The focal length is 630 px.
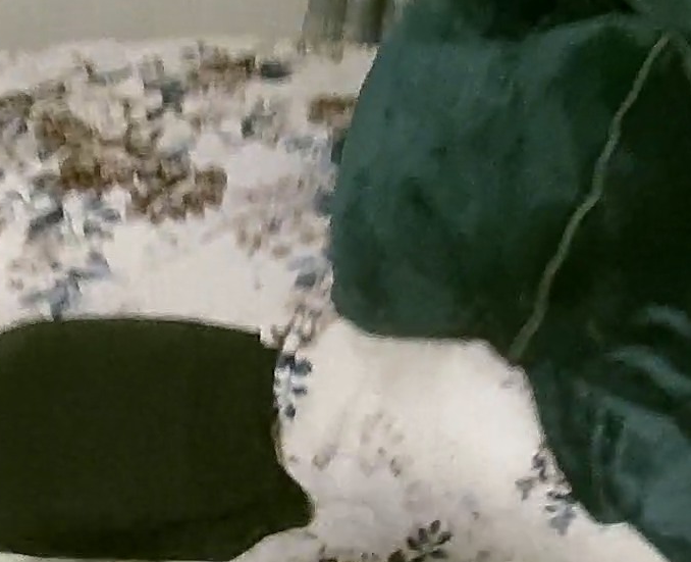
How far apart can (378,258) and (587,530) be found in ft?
1.084

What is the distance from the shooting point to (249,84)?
105.0 cm

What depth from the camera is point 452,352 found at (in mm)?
666

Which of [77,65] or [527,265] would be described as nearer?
[527,265]

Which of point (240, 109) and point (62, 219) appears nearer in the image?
point (62, 219)

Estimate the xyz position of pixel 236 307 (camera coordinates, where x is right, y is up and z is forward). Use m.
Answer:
(-0.116, -0.027, 0.671)

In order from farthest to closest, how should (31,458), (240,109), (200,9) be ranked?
(200,9) → (240,109) → (31,458)

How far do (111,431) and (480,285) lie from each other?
37.6cm

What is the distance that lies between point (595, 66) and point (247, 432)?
56.3cm

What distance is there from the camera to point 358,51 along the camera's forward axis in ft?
3.956

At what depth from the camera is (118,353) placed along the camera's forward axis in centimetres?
60.2

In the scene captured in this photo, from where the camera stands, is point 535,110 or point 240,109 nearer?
point 535,110

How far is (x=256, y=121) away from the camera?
3.135ft

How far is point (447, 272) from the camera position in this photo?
2.012 feet

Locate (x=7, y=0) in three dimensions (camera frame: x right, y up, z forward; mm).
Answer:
(-808, 730, 1287)

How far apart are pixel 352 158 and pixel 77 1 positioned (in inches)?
41.49

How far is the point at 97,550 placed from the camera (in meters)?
0.455

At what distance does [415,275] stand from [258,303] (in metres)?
0.174

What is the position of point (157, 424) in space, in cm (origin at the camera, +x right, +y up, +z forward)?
(-17.2, -12.6, 54.6)

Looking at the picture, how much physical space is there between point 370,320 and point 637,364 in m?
0.276

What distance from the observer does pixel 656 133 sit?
2.095 feet

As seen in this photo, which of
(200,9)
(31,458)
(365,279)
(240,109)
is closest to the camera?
(31,458)

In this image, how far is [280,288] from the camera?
69.9 centimetres
